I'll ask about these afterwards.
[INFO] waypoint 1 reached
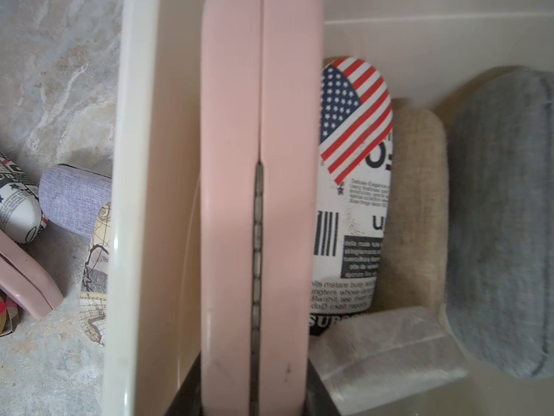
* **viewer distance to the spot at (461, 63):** 15.7 centimeters
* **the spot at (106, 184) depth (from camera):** 21.3 centimeters
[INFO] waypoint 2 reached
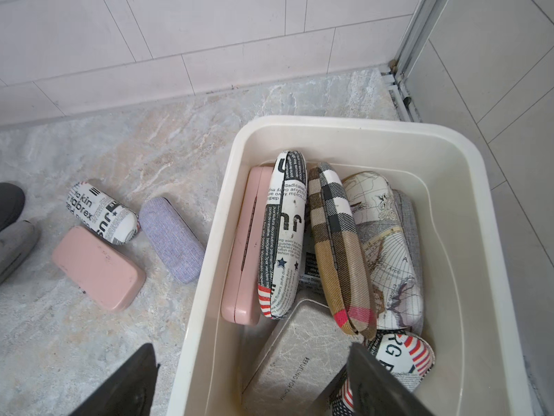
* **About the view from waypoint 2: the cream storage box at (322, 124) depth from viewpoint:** 25.8 centimeters
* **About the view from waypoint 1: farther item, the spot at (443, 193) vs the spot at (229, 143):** the spot at (443, 193)
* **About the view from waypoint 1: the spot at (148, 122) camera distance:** 7.4 centimeters
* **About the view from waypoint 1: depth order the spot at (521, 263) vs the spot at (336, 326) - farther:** the spot at (521, 263)
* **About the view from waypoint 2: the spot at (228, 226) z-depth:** 21.6 centimeters
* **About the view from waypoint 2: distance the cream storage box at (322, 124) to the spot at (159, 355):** 36.7 centimeters
